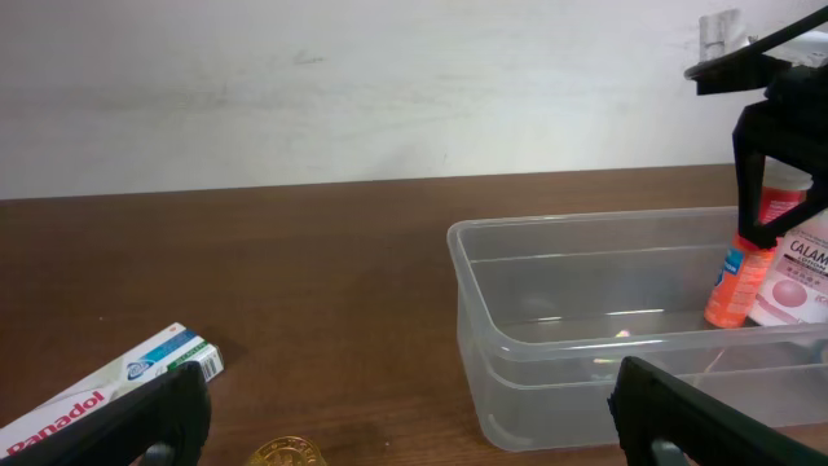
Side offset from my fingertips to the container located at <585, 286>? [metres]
0.140 m to the right
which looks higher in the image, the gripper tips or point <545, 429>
The gripper tips
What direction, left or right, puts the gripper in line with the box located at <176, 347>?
Left
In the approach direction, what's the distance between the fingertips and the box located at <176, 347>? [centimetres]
16.3 cm
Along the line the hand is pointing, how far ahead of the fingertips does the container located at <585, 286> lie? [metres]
0.221 m
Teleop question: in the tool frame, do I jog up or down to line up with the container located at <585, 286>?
Down
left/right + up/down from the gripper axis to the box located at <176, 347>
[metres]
0.172 m to the left / 0.134 m down
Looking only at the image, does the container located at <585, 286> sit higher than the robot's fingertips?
Yes
